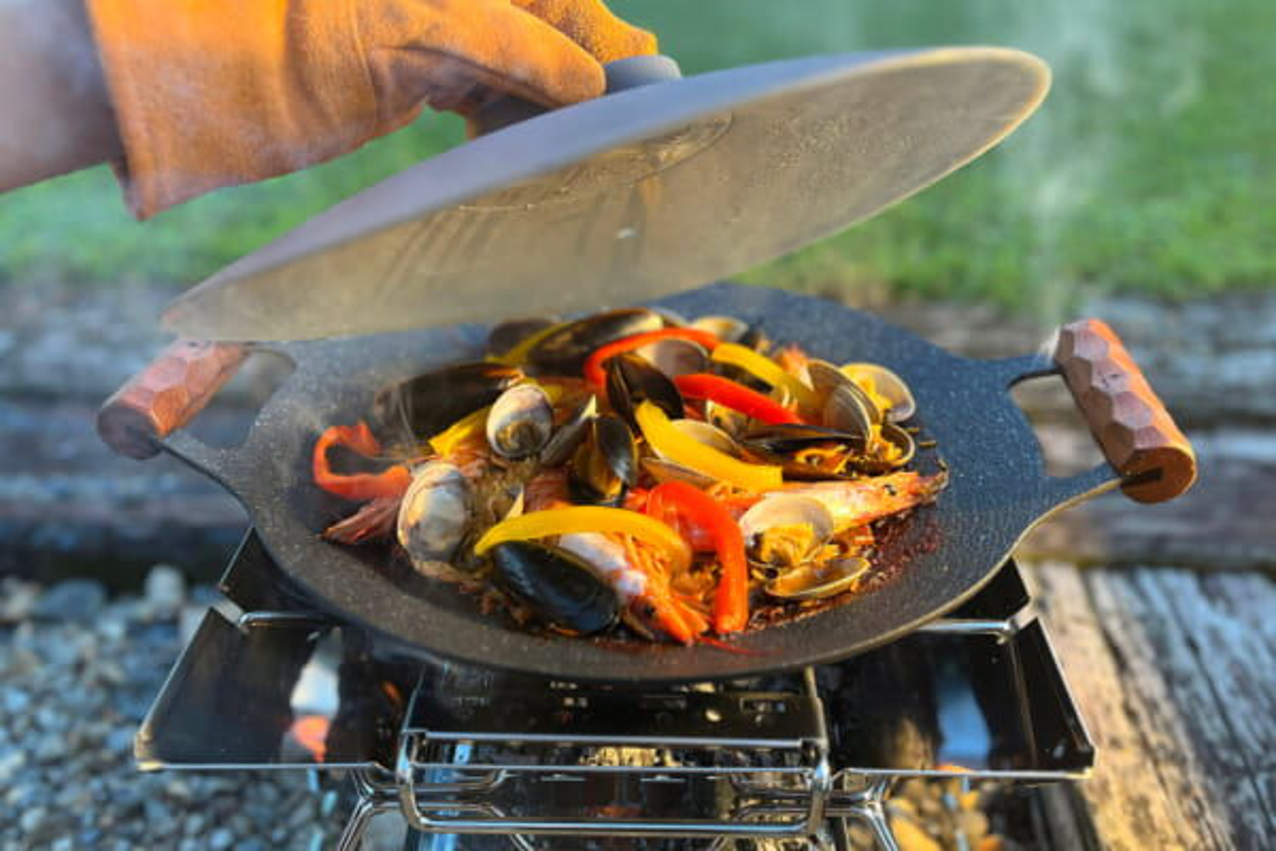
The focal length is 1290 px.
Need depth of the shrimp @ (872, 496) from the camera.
Its depth is about 50.9 cm.

